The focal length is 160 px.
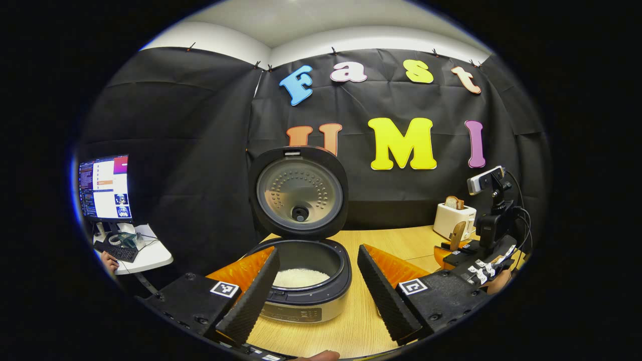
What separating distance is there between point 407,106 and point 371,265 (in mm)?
801

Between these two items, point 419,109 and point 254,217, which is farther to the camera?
point 254,217

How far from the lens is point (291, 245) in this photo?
339mm

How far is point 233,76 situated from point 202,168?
2.317 ft

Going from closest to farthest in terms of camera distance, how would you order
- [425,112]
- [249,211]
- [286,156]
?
[286,156], [425,112], [249,211]

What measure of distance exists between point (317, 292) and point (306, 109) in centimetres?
89.8

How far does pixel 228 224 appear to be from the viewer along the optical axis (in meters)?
0.774

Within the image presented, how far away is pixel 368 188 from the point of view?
70.5cm

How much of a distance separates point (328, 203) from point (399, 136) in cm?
54.4

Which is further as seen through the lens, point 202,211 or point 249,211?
point 249,211

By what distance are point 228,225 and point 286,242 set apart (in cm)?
63.2

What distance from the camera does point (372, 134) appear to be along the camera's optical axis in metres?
0.686

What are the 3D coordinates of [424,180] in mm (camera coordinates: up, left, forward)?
(5, -478, 616)

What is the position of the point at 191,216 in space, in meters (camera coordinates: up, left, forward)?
(-0.203, 0.661, 0.606)

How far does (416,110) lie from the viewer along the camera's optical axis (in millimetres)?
593

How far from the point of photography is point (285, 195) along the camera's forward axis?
0.334m

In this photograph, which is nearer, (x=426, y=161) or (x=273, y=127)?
(x=426, y=161)

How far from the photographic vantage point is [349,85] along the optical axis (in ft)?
2.322

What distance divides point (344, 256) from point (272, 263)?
0.201 metres

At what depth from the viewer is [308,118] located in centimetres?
79.9

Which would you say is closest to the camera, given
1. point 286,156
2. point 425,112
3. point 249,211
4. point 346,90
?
point 286,156

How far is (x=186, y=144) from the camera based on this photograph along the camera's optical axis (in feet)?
1.902

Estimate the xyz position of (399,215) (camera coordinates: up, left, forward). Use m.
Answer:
(-0.186, -0.382, 0.681)
